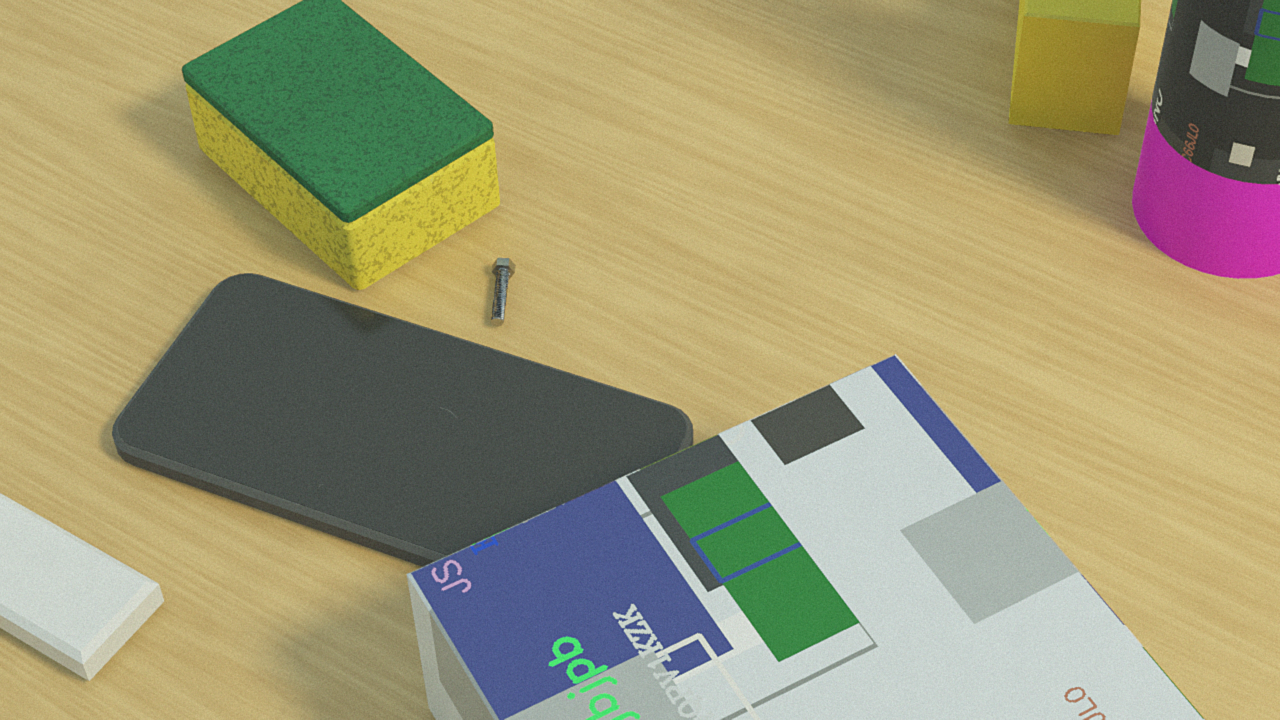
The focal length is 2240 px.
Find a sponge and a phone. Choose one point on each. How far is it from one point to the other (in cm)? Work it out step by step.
Sponge: at (343, 138), depth ≈ 67.3 cm
Phone: at (378, 422), depth ≈ 63.6 cm
Offset in the image plane ≈ 8.5 cm
Depth offset = 67.3 - 63.6 = 3.7 cm
Distance = sqrt(offset in the image plane^2 + depth offset^2) = sqrt(8.5^2 + 3.7^2) = 9.3 cm
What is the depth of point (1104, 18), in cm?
68.6
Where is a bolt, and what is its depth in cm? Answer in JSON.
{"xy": [501, 288], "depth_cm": 67.4}
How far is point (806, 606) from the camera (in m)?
0.529
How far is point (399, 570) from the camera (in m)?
0.613
